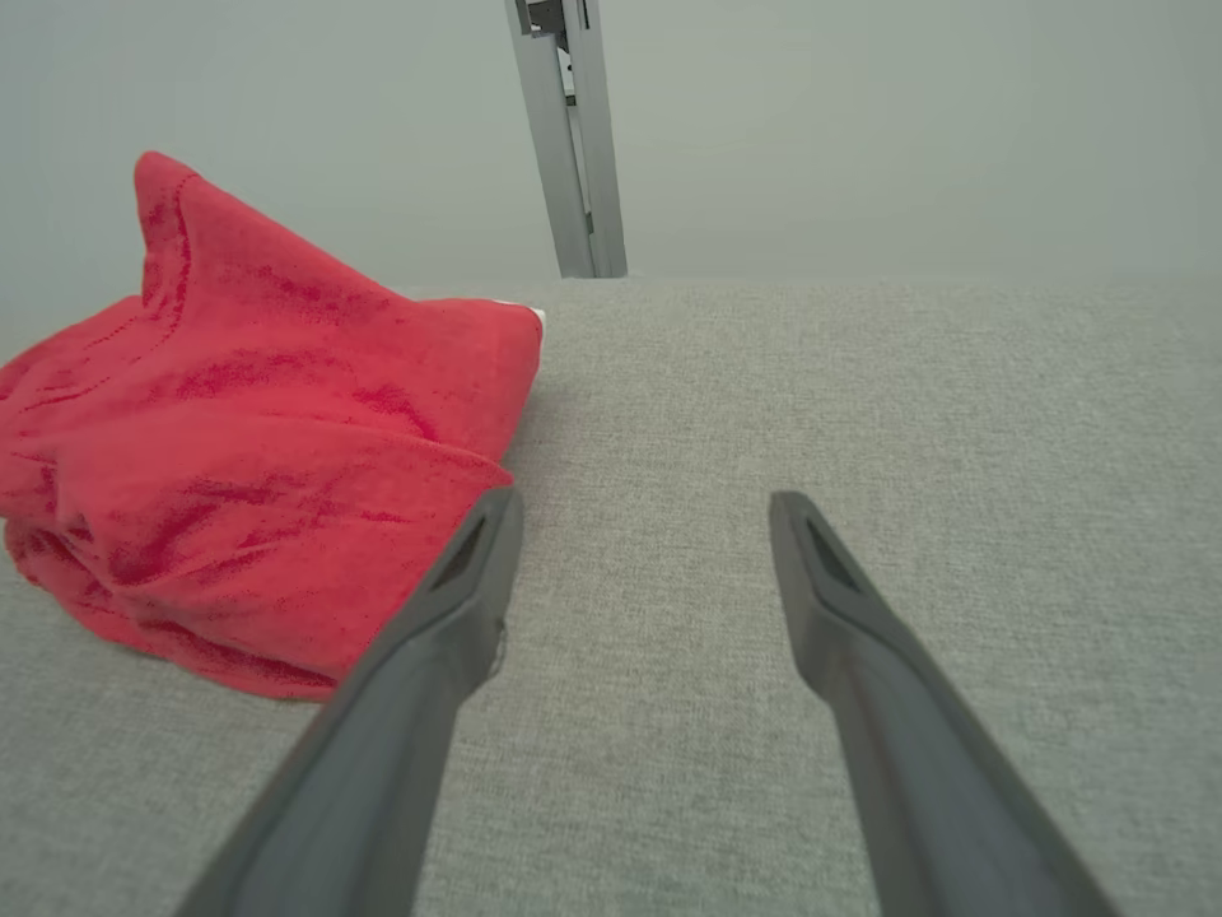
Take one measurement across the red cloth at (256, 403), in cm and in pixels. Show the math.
Actual size ≈ 13.5 cm
Edges: (87, 627), (356, 272)
Apparent size = √((356 - 87)² + (627 - 272)²) = 445 px
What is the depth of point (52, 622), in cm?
20.5
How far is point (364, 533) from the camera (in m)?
0.164
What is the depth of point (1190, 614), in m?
0.164
